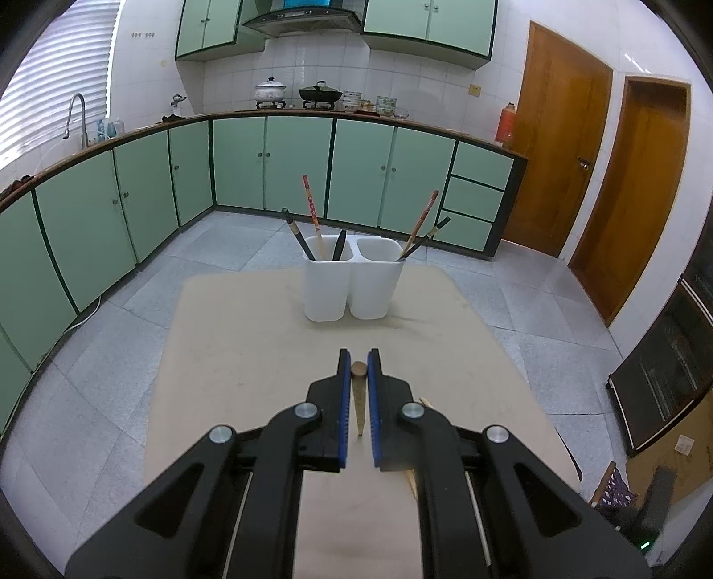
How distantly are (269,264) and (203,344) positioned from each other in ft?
3.676

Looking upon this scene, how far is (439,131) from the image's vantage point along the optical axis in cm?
134.7

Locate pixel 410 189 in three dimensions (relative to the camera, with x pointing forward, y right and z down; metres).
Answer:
(1.604, 0.325, -0.637)

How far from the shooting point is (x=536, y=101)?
4.641 ft

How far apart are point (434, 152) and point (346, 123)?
1.818 ft

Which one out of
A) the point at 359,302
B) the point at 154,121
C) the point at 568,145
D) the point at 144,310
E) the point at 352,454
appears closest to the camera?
the point at 352,454

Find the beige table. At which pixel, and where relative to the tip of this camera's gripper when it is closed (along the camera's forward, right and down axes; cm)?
(232,348), offset (24.7, -19.0, 5.0)

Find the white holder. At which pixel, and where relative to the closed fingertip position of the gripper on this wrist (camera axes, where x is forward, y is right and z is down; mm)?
(354, 285), offset (287, -5, -44)

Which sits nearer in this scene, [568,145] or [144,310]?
[144,310]

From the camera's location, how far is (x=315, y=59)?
1.564 metres

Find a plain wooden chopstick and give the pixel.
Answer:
(359,401)

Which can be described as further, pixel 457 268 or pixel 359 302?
pixel 457 268

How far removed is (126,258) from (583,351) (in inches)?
104.45

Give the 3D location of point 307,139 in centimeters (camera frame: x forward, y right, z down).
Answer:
(151.0, -32.1, -95.4)

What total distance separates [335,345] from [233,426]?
0.194 metres

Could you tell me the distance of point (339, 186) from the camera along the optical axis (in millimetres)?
1676

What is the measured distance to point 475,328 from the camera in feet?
1.580

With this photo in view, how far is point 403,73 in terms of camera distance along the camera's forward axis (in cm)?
155.5

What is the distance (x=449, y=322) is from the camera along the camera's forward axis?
1.593 ft

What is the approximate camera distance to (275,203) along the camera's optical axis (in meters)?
1.830
